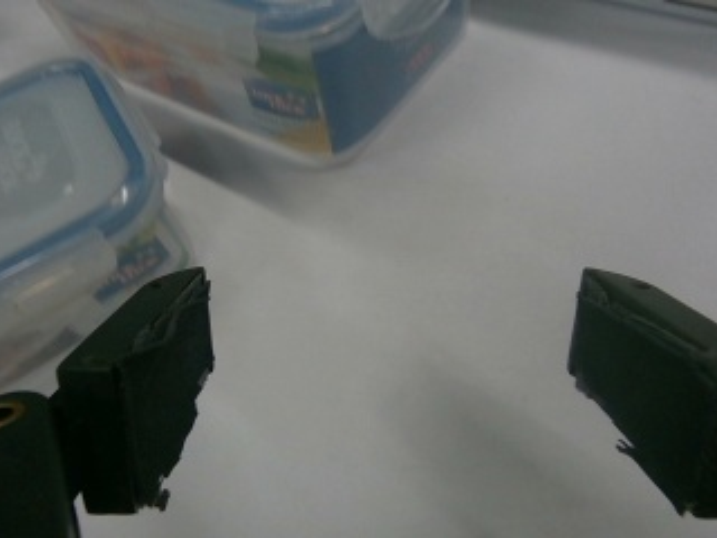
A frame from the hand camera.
Prompt: For this image, is the point at 644,436 less than 15 centimetres away from the camera? Return a boolean.
Response: True

Prompt: For this image, is the point at 471,478 less than 30 centimetres away from the camera? Return a boolean.
Response: True

Prompt: For this image, is the point at 281,229 less than 7.9 centimetres away from the camera? Return a boolean.
Response: False

Prompt: For this image, is the point at 352,39 less than 20 centimetres away from the camera? Return a boolean.
Response: True

